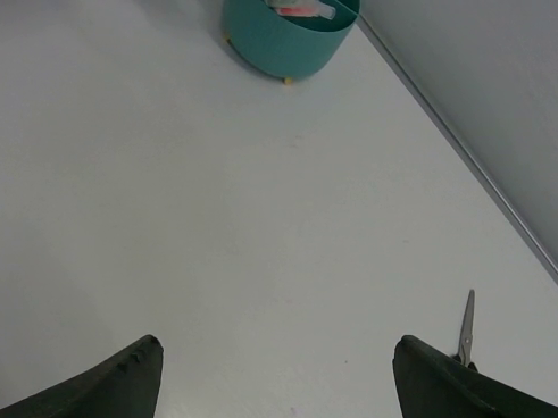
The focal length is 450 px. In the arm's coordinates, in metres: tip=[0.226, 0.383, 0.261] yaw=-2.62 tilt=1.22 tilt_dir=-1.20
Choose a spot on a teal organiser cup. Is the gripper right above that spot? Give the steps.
Teal organiser cup: pixel (289, 48)
Where the gripper would land: (161, 405)
Error right in the picture ≈ 0.096 m
Error up in the picture ≈ 0.372 m
Picture right, in the arm's axes = (cos(yaw), sin(yaw)) = (cos(-2.62), sin(-2.62)) = (-0.867, -0.498)
Picture up, in the arm's axes = (-sin(yaw), cos(yaw)) = (0.498, -0.867)
Move = error right × picture right + error up × picture up = 0.096 × (-0.867, -0.498) + 0.372 × (0.498, -0.867) = (0.102, -0.370) m
Goal = tip + move = (0.226, 0.383) + (0.102, -0.370) = (0.328, 0.013) m
Length of the move = √(0.102² + (-0.370)²) = 0.384 m
Lined up (within 0.02 m)? 0.384 ≥ 0.02, so no
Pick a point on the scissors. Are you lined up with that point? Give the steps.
Scissors: pixel (465, 349)
Where the gripper would land: (161, 405)
Error right in the picture ≈ 0.348 m
Error up in the picture ≈ 0.070 m
Picture right, in the arm's axes = (cos(yaw), sin(yaw)) = (cos(-2.62), sin(-2.62)) = (-0.867, -0.498)
Picture up, in the arm's axes = (-sin(yaw), cos(yaw)) = (0.498, -0.867)
Move = error right × picture right + error up × picture up = 0.348 × (-0.867, -0.498) + 0.070 × (0.498, -0.867) = (-0.267, -0.234) m
Goal = tip + move = (0.226, 0.383) + (-0.267, -0.234) = (-0.041, 0.149) m
Length of the move = √((-0.267)² + (-0.234)²) = 0.355 m
Lined up (within 0.02 m)? 0.355 ≥ 0.02, so no
